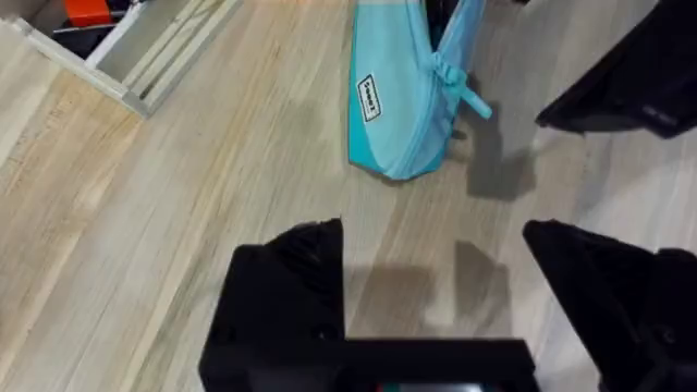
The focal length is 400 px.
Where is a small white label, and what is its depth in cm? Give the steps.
Position in the image: (368, 98)
Opposite edges: (364, 79), (373, 119)
Size in pixels = sqrt((373 - 364)^2 + (119 - 79)^2) = 41 px
Actual size: about 3.2 cm
Distance = focal length * actual size / size in pixels = 400 * 3.2 / 41 = 31.2 cm
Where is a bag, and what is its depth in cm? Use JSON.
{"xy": [407, 88], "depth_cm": 26.2}
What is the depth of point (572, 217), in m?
0.325
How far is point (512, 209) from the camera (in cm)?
32.6
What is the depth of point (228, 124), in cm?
34.1
